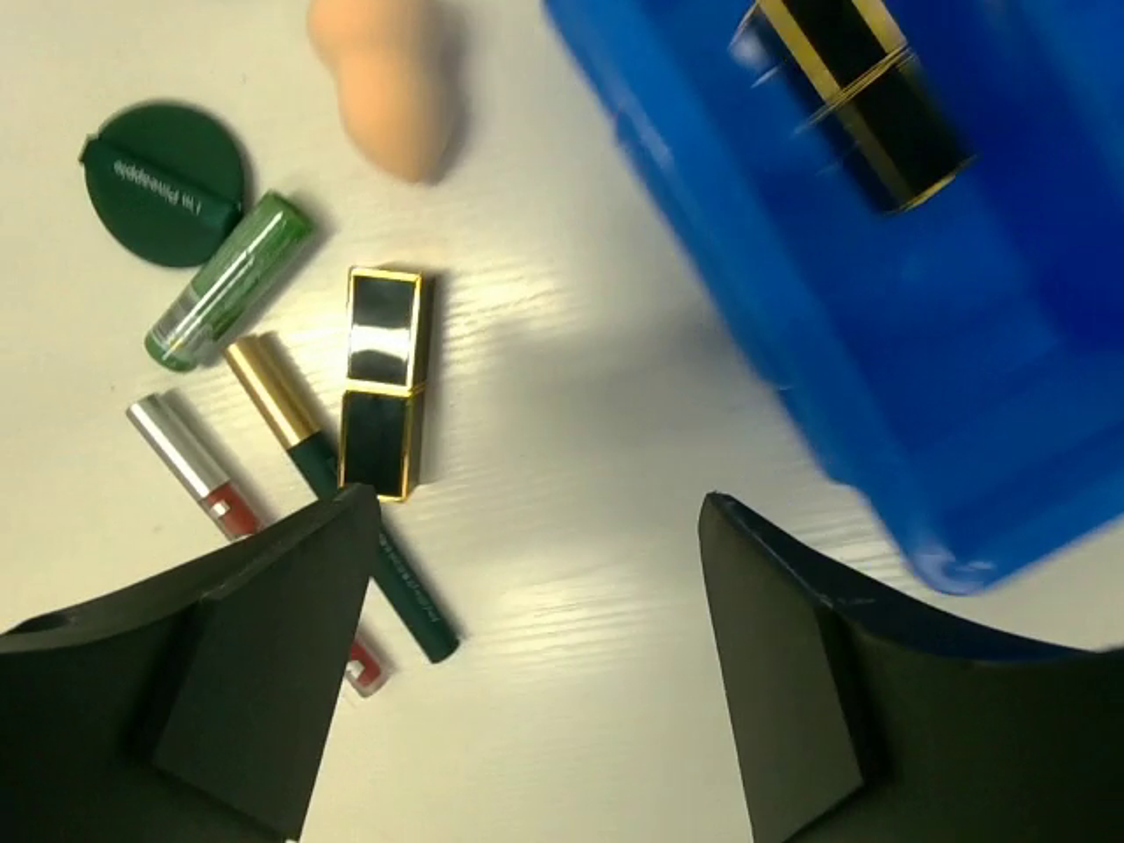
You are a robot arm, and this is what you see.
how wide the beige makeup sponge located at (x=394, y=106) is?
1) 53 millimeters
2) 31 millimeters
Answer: 2)
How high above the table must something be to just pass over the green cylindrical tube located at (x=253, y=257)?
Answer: 17 millimeters
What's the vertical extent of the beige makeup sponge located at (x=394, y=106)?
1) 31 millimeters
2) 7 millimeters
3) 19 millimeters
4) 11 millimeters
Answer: 1)
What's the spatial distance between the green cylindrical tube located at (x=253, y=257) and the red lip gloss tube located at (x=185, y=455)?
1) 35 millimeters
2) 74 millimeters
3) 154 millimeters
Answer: 2)
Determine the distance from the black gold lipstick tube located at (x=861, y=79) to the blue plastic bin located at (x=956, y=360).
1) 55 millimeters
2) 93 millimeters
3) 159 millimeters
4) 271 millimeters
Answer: 2)
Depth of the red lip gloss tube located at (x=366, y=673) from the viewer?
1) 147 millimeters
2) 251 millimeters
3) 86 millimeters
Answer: 2)
